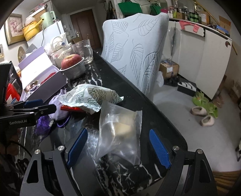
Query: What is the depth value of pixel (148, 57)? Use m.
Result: 0.294
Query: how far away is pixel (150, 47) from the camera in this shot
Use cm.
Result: 26.7
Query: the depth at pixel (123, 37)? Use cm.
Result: 37.9
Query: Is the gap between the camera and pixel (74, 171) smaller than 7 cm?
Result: No.
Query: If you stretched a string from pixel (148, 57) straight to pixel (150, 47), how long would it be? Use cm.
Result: 4.1
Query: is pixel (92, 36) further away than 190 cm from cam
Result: Yes.
